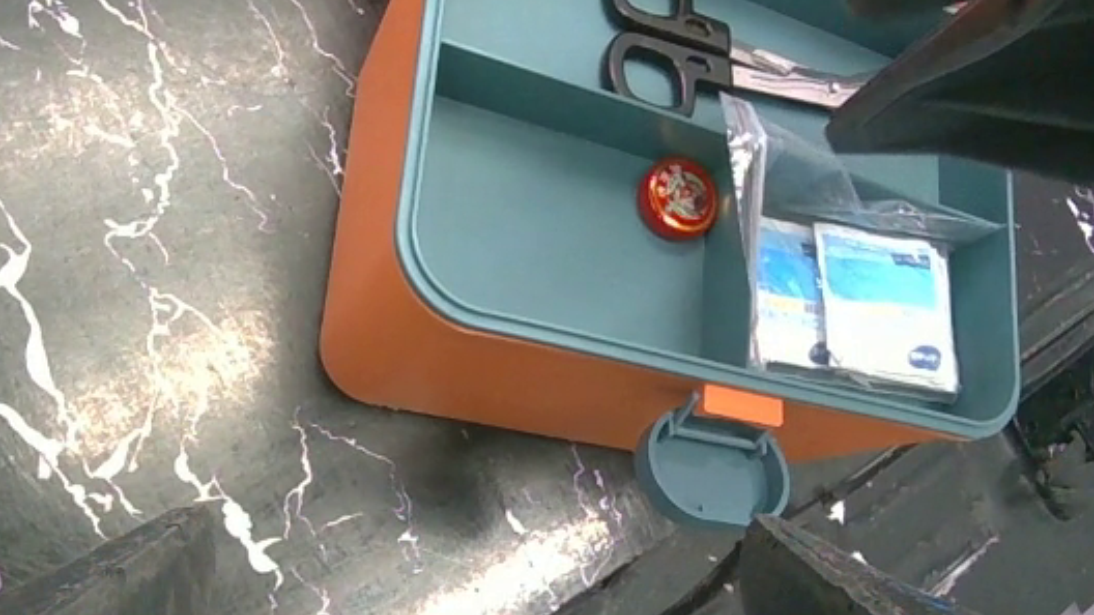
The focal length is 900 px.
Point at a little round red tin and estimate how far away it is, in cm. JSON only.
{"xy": [676, 191], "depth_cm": 27.7}
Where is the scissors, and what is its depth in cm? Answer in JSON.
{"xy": [682, 40], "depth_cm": 29.4}
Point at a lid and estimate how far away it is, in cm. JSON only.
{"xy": [713, 471], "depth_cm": 26.5}
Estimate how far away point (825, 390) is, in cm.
26.9
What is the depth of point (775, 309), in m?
0.285
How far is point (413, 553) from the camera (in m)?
0.344
